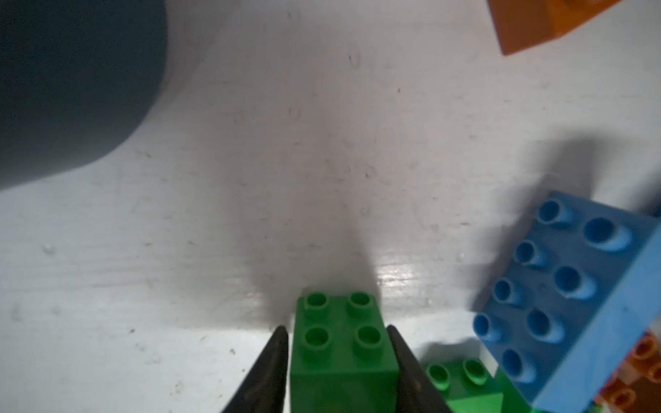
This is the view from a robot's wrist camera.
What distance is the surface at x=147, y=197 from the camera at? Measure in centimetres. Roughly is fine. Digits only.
8
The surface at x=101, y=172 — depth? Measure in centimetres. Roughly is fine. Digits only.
8
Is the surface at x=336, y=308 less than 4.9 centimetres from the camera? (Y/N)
N.
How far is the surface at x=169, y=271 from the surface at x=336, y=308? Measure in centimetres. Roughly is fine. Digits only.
6
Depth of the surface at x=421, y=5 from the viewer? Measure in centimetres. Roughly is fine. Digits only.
7
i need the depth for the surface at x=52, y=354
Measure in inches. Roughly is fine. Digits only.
4
